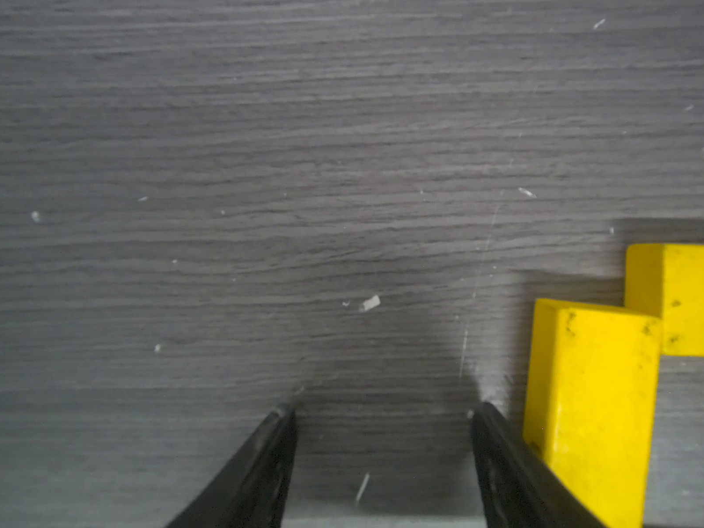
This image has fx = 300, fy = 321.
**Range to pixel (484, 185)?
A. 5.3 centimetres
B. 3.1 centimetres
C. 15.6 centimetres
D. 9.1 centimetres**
D. 9.1 centimetres

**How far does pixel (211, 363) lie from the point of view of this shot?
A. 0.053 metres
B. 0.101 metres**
B. 0.101 metres

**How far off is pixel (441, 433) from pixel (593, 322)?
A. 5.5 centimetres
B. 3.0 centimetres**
A. 5.5 centimetres

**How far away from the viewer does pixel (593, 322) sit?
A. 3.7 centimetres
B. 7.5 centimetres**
B. 7.5 centimetres

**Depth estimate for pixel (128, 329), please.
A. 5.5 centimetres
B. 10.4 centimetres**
B. 10.4 centimetres

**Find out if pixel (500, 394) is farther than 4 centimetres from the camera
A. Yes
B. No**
A. Yes

